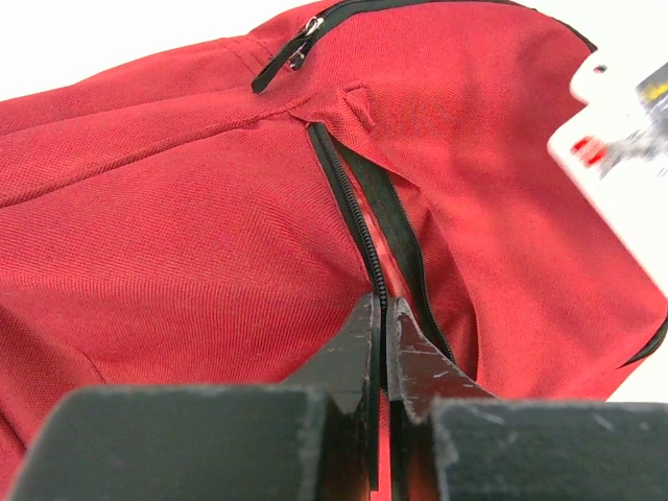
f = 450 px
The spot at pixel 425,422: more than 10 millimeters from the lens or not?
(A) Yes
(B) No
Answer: A
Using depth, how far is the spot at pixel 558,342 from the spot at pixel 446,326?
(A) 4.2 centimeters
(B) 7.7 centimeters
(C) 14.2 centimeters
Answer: B
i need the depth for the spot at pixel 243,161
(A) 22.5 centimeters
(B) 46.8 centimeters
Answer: A
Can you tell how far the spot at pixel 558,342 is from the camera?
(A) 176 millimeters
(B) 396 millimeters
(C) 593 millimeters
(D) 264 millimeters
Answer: D
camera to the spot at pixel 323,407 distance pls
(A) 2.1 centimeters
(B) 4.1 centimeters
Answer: B
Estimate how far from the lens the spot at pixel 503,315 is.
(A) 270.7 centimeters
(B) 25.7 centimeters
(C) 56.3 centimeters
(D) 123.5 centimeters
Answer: B
